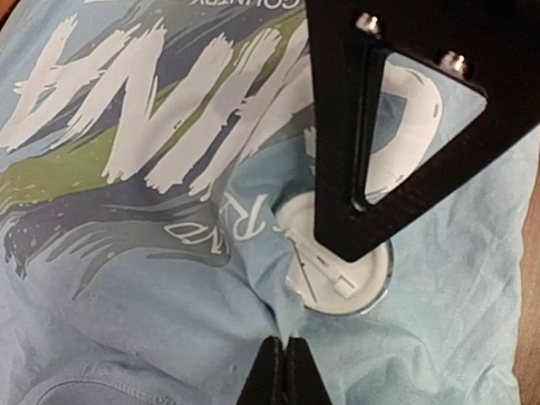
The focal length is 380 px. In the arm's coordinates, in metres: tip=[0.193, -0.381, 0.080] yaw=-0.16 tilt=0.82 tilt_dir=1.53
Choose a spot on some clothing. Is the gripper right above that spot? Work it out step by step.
Clothing: pixel (105, 305)
Spot straight below the gripper: (303, 335)
Offset right in the picture ≈ -0.081 m
Offset up in the picture ≈ 0.009 m
Picture right, in the arm's axes = (cos(yaw), sin(yaw)) = (cos(-0.16), sin(-0.16)) = (0.987, -0.159)
Picture up, in the arm's axes = (-sin(yaw), cos(yaw)) = (0.159, 0.987)
Move = offset right × picture right + offset up × picture up = -0.081 × (0.987, -0.159) + 0.009 × (0.159, 0.987) = (-0.079, 0.022) m
New position = tip + move = (0.193, -0.381) + (-0.079, 0.022) = (0.114, -0.359) m
Distance to move = √((-0.079)² + 0.022²) = 0.082 m
Lined up (within 0.02 m)? 0.082 ≥ 0.02, so no
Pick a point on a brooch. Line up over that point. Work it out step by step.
Brooch: pixel (349, 289)
Spot straight below the gripper: (303, 335)
Offset right in the picture ≈ 0.018 m
Offset up in the picture ≈ 0.018 m
Picture right, in the arm's axes = (cos(yaw), sin(yaw)) = (cos(-0.16), sin(-0.16)) = (0.987, -0.159)
Picture up, in the arm's axes = (-sin(yaw), cos(yaw)) = (0.159, 0.987)
Move = offset right × picture right + offset up × picture up = 0.018 × (0.987, -0.159) + 0.018 × (0.159, 0.987) = (0.021, 0.015) m
New position = tip + move = (0.193, -0.381) + (0.021, 0.015) = (0.214, -0.366) m
Distance to move = √(0.021² + 0.015²) = 0.026 m
Lined up before moving (within 0.02 m)? 0.026 ≥ 0.02, so no
